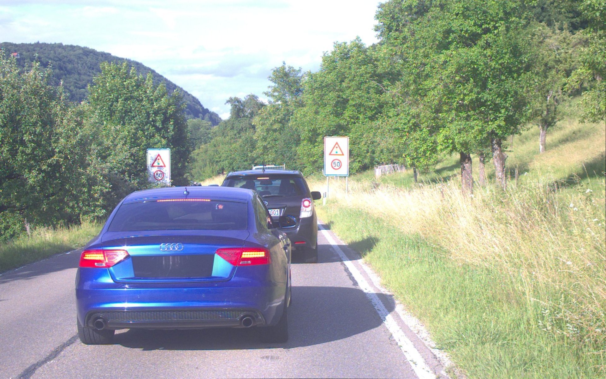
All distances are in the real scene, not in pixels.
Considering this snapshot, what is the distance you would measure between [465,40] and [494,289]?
17483mm

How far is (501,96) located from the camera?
27.8m

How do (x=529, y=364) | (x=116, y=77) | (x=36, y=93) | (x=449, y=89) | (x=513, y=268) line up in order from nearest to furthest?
(x=529, y=364)
(x=513, y=268)
(x=449, y=89)
(x=36, y=93)
(x=116, y=77)

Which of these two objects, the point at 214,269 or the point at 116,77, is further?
the point at 116,77

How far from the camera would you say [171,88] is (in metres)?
65.0

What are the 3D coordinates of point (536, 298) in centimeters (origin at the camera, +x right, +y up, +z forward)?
(209, -100, 959)

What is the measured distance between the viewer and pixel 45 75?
3332 cm

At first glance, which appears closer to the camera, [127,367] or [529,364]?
[529,364]

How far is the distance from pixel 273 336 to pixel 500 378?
222 cm

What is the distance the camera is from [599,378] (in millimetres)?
7109

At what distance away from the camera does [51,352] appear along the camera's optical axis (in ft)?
30.4

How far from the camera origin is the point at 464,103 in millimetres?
28605

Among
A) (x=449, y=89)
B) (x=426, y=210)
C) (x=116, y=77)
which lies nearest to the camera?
(x=426, y=210)

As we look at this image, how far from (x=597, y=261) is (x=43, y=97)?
82.6ft

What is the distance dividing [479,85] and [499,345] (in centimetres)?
1929

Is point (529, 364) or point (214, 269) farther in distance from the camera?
point (214, 269)

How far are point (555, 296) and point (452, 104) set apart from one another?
2370 cm

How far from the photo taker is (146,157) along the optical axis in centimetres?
6150

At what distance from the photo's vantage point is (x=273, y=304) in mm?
8589

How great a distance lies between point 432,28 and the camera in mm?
32388

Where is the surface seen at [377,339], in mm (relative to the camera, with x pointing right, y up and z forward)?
(708, -1418, 10030)

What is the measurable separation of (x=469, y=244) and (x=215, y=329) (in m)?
8.99

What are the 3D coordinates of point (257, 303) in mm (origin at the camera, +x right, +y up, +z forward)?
(-344, -921, 8481)
